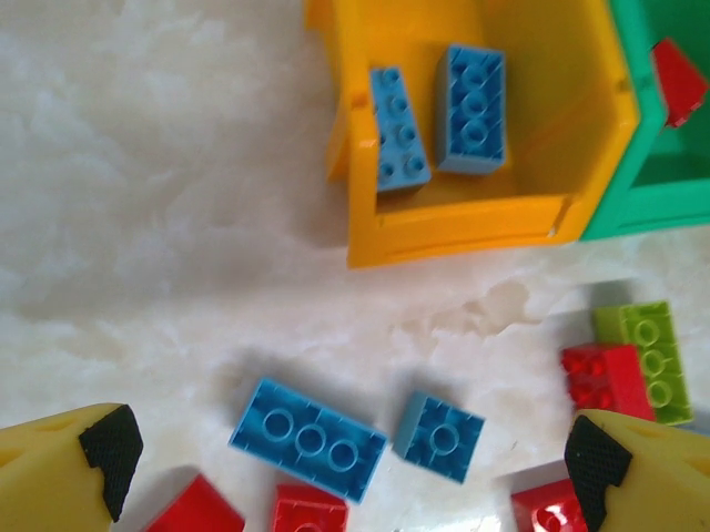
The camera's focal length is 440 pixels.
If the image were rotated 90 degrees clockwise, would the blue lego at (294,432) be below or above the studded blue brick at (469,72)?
Above
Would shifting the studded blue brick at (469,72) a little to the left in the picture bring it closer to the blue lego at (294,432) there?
Yes
